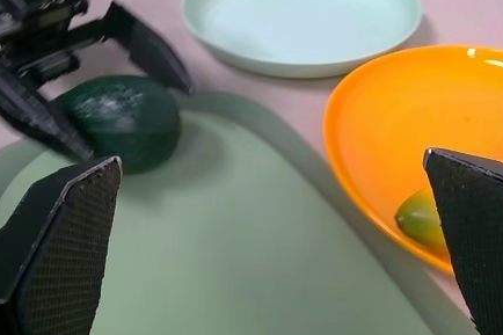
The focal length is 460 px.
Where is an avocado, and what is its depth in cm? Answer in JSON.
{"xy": [125, 115], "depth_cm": 22.5}
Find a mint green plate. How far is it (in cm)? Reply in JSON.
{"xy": [288, 16], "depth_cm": 38.3}
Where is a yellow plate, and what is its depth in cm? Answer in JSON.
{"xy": [460, 97], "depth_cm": 28.2}
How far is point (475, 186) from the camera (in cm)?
8.2
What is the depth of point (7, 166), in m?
0.248
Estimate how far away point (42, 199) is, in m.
0.073
